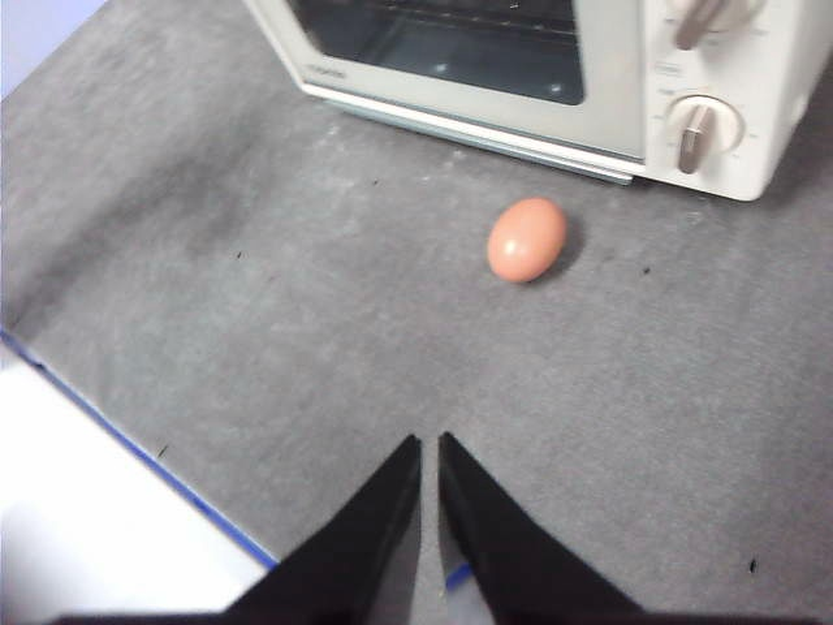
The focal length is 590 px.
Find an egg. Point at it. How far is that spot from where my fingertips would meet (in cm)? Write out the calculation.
Where the fingertips would meet: at (431, 451), depth: about 12.3 cm
Egg: at (527, 235), depth: about 35.0 cm
Forward = object depth - fingertip depth = 35.0 - 12.3 = 22.7 cm
Right of the fingertips: about 5.9 cm
Down from the fingertips: about -7.5 cm
Total distance = sqrt(forward^2 + right^2 + down^2) = sqrt(22.7^2 + 5.9^2 + (-7.5)^2) = 24.6 cm
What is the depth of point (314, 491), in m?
0.350
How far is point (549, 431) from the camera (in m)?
0.326
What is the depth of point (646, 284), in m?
0.351
